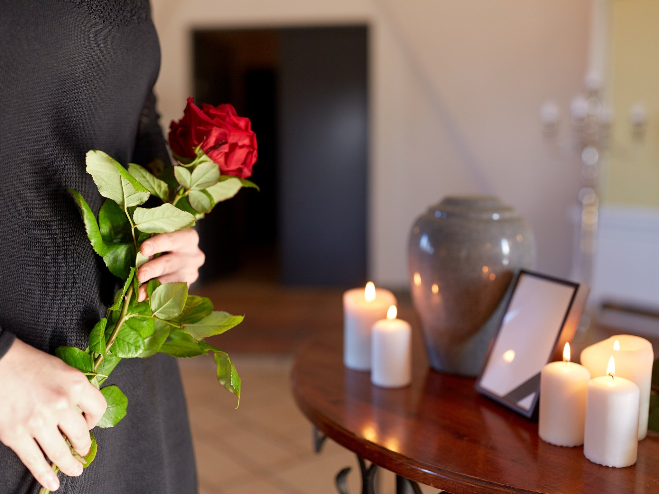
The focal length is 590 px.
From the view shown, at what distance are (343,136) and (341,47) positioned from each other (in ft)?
2.26

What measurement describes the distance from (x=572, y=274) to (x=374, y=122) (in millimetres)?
1879

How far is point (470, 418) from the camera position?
79cm

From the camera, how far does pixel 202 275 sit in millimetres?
4945

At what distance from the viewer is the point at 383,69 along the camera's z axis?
4.61m

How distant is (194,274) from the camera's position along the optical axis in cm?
70

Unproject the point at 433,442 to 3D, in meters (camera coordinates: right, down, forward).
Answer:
(0.12, 0.24, 0.71)

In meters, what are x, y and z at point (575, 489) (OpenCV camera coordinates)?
(0.25, 0.24, 0.59)

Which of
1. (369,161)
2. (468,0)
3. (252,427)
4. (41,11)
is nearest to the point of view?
(41,11)

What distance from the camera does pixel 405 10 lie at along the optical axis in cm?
426

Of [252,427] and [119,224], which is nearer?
[119,224]

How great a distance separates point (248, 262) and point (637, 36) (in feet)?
13.4

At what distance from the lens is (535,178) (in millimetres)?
4243

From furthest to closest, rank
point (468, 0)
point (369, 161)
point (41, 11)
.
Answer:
point (369, 161), point (468, 0), point (41, 11)

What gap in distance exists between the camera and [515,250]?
914 mm

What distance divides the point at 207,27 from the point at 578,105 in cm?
293

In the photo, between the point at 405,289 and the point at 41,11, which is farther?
the point at 405,289

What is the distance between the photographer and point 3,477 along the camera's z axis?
0.56 metres

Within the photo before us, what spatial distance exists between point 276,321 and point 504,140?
210cm

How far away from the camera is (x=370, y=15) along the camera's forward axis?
4.56 m

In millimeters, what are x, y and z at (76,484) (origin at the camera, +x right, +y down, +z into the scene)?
(-258, 242, 606)

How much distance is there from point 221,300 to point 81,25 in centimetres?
394

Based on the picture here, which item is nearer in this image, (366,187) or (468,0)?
(468,0)
